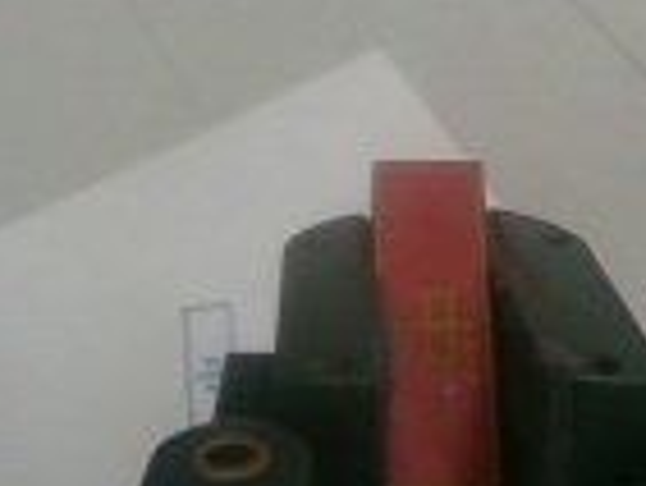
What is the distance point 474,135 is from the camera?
0.722 ft

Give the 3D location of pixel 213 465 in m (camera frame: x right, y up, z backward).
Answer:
(-0.008, -0.016, -0.072)

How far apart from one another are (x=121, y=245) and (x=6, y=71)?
6.3 cm

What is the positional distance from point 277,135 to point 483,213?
12.8cm

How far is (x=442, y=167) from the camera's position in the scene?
108 mm

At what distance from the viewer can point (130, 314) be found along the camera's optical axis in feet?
0.675

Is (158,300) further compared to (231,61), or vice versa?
(231,61)

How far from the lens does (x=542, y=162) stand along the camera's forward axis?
0.214m

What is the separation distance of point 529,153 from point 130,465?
105mm

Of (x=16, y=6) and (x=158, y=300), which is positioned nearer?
(x=158, y=300)

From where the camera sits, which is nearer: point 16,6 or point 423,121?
point 423,121

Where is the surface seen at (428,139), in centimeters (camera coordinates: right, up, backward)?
(2.3, 2.3, -22.1)

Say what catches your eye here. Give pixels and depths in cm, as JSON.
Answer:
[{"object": "small red block", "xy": [432, 350], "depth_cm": 9.3}]

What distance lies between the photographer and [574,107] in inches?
8.71

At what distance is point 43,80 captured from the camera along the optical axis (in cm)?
24.3

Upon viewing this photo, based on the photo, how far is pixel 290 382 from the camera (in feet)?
0.254

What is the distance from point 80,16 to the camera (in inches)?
9.97

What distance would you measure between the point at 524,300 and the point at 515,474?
1.5cm
